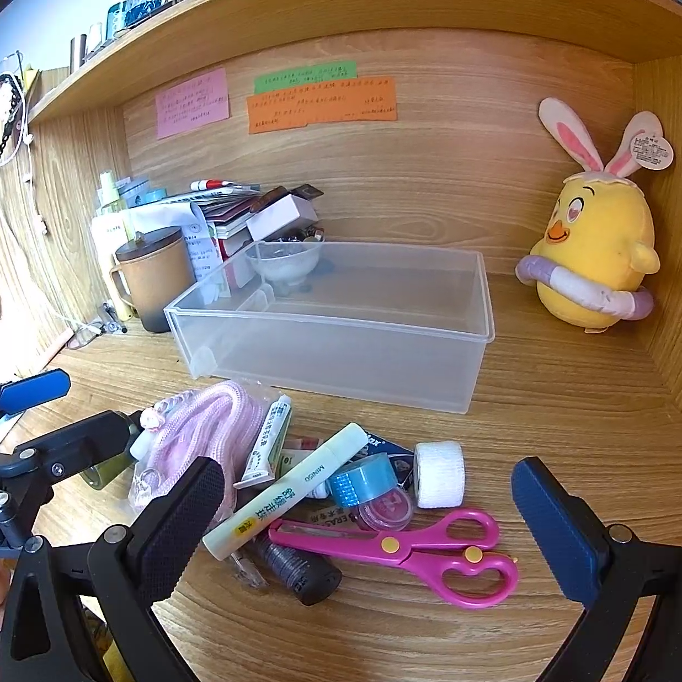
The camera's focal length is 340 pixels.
- Check which of the pale green tube and the yellow plush chick is farther from the camera. Answer in JSON.
- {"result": "yellow plush chick"}
- For this image, determine the depth of the white bandage roll. Use millimeters. Roughly is fine. Answer in JSON.
- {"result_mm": 173}
- How far are the pale green tube located at (291,491) and the yellow plush chick located at (594,259) from each other in millimeters? Roughly is fine. Answer in JSON.
- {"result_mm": 319}
